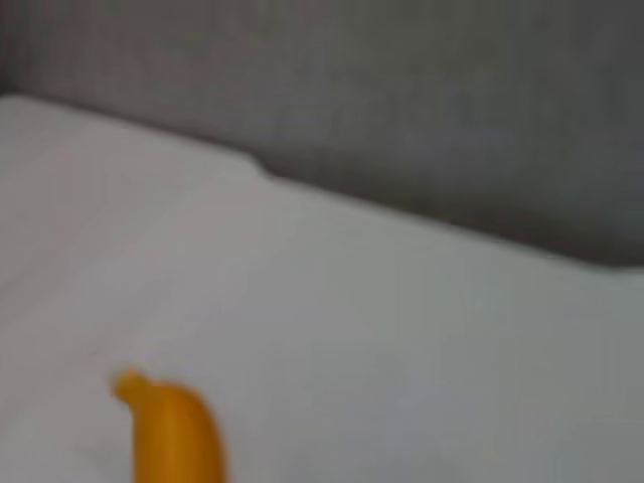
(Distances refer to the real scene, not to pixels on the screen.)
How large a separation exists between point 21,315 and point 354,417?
0.27 meters

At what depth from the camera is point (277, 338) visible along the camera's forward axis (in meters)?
0.45

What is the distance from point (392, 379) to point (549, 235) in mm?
234

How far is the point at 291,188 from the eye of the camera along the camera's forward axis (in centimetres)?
60.6

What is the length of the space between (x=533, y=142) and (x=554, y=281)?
0.12 meters

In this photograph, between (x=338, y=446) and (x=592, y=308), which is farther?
(x=592, y=308)

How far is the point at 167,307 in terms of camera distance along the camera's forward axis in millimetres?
473

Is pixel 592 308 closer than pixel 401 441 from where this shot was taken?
No

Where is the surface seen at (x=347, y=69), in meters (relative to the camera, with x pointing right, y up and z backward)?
(0.017, 0.155, -0.549)

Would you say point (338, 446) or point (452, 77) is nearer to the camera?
point (338, 446)

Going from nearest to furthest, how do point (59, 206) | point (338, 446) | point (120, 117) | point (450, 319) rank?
point (338, 446), point (450, 319), point (59, 206), point (120, 117)

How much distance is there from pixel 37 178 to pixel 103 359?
0.28m

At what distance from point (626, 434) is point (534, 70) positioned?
272 millimetres

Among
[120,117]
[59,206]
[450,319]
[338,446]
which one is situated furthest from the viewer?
[120,117]

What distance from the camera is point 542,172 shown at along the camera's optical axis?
0.53 m

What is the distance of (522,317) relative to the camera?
0.47 m

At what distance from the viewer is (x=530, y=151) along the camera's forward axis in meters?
0.52

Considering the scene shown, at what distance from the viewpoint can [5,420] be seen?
15.47 inches

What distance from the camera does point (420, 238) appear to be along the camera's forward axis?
544 millimetres

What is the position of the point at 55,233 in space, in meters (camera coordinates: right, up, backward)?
(-0.243, 0.008, -0.548)

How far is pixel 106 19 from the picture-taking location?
63.6 cm

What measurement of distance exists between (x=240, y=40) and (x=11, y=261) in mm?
284

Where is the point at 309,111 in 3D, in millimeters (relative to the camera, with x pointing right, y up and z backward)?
(-19, 128, -592)
